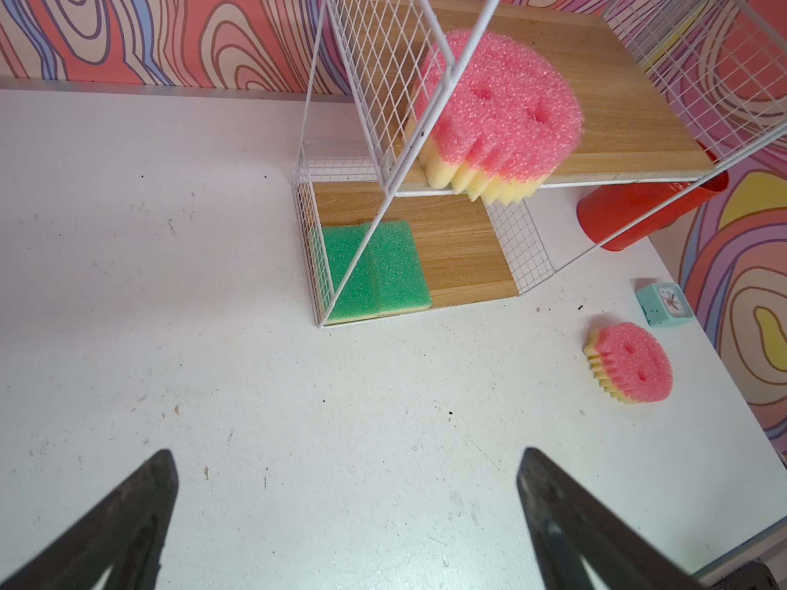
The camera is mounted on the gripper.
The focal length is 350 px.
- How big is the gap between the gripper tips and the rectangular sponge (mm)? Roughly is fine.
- approximately 329 millimetres
